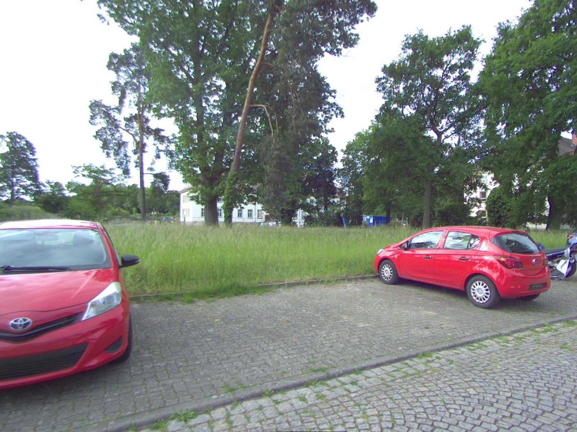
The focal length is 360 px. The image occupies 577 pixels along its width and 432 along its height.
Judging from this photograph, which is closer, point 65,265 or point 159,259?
point 65,265

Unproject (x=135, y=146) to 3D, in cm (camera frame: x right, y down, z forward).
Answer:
(-1875, -824, 4479)

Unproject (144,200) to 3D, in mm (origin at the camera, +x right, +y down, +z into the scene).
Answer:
(-16744, -1693, 42259)

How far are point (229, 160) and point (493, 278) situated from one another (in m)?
27.1

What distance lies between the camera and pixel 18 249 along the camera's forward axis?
4.92 meters

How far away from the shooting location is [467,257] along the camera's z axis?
22.0ft

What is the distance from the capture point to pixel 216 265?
8263 mm

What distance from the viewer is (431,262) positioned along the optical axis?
7.46 m

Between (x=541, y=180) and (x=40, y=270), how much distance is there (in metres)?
35.8

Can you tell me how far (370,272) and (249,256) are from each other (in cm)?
324

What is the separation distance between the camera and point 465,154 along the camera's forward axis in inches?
1135

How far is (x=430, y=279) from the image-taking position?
7538 millimetres

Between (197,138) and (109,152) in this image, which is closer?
(197,138)

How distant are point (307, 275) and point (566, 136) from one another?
88519 millimetres

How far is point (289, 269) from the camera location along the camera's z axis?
9.06 m

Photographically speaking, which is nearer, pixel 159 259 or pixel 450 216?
pixel 159 259

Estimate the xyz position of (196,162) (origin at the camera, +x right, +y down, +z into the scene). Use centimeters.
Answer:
(-760, -429, 2986)

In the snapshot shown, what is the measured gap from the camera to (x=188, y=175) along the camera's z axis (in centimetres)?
3109

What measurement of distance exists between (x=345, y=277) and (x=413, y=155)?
26.3 meters

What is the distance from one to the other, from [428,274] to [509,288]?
1.69 metres

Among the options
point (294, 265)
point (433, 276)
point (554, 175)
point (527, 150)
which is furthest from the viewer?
point (527, 150)

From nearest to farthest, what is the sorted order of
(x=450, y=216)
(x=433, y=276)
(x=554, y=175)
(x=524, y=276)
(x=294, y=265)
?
(x=524, y=276)
(x=433, y=276)
(x=294, y=265)
(x=554, y=175)
(x=450, y=216)

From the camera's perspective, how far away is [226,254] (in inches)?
346
